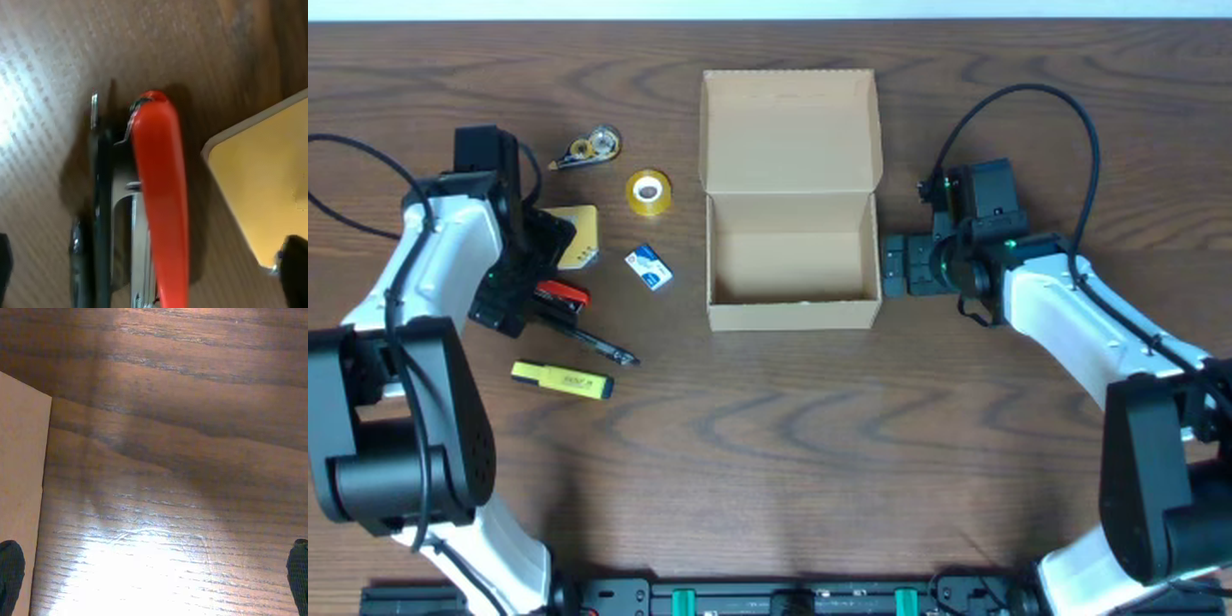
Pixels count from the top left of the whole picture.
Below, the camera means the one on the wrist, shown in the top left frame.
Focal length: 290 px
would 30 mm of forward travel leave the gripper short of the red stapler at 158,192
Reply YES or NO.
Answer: NO
